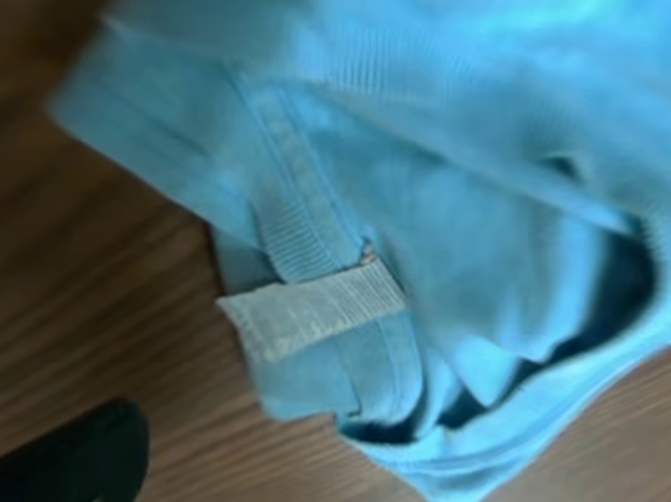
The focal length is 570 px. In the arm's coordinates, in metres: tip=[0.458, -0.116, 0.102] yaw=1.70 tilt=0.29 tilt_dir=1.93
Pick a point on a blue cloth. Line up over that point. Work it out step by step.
Blue cloth: at (337, 117)
Spot straight below the gripper: (334, 234)
Error right in the image ≈ 0.003 m
Error up in the image ≈ 0.035 m
Image right, in the arm's axes = (cos(yaw), sin(yaw)) = (cos(1.70), sin(1.70)) = (-0.129, 0.992)
Image up, in the arm's axes = (-sin(yaw), cos(yaw)) = (-0.992, -0.129)
Move = error right × image right + error up × image up = 0.003 × (-0.129, 0.992) + 0.035 × (-0.992, -0.129) = (-0.035, -0.002) m
Goal = tip + move = (0.458, -0.116) + (-0.035, -0.002) = (0.423, -0.118) m
Length of the move = √((-0.035)² + (-0.002)²) = 0.035 m
Lined up already (within 0.02 m)? 0.035 ≥ 0.02, so no
